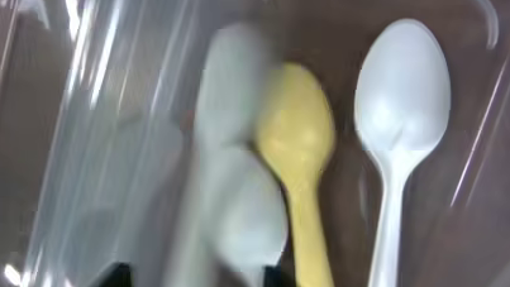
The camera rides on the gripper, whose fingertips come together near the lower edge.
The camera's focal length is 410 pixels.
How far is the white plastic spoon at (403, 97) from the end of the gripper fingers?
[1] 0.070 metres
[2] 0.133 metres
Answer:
[2]
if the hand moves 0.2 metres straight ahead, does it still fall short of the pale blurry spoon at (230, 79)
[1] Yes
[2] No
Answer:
[2]
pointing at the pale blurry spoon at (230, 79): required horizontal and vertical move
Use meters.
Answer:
Right: 0.016 metres / up: 0.014 metres
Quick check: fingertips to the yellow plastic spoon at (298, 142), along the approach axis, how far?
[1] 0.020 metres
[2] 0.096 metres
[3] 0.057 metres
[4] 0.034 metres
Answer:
[2]
